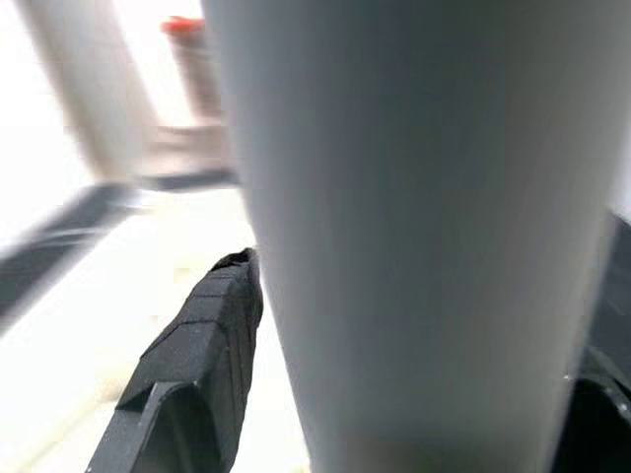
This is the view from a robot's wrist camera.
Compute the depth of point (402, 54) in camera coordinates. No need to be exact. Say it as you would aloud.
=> Three centimetres
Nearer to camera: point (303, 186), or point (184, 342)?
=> Point (303, 186)
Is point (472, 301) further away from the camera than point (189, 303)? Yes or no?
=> No
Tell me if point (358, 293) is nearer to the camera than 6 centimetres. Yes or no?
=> Yes
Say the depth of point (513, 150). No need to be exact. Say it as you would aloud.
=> Four centimetres
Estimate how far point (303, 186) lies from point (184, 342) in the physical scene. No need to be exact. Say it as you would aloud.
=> Four centimetres
